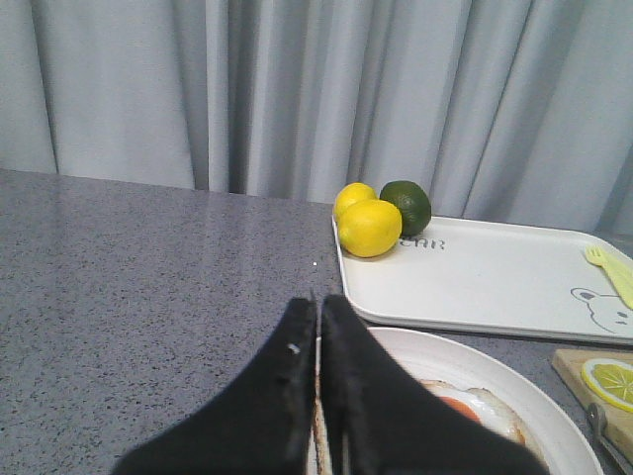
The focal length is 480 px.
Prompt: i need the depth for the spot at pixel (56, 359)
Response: 347 millimeters

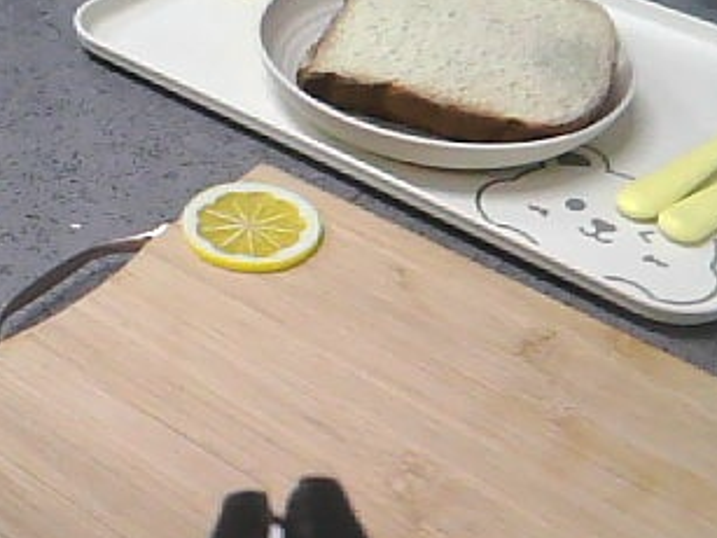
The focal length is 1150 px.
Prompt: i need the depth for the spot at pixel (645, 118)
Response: 619 millimeters

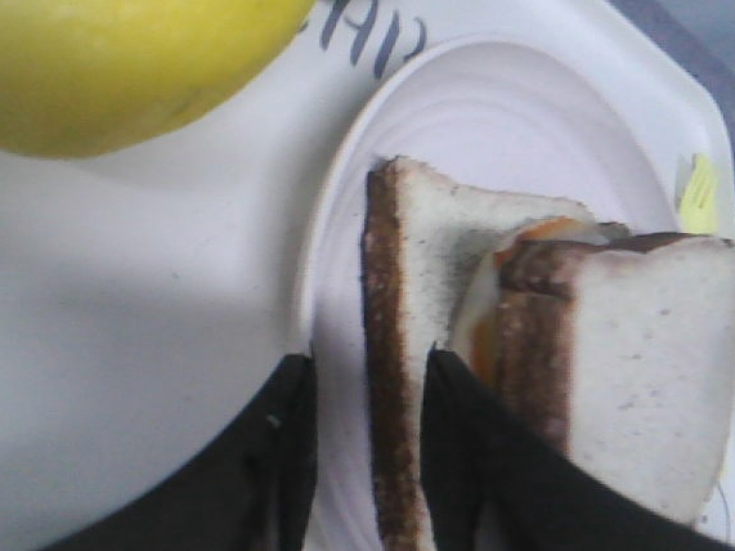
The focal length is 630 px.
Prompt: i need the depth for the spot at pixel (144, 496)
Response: 72 millimeters

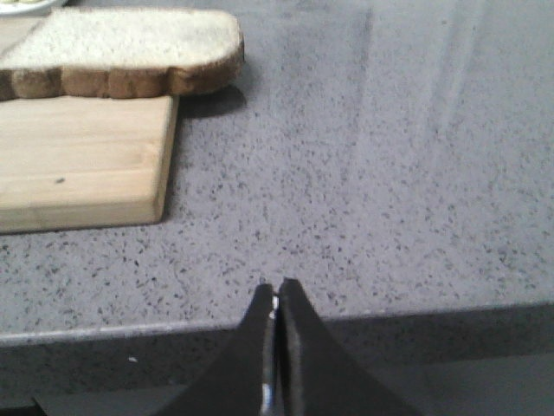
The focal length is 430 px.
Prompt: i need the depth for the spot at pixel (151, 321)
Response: 150 millimeters

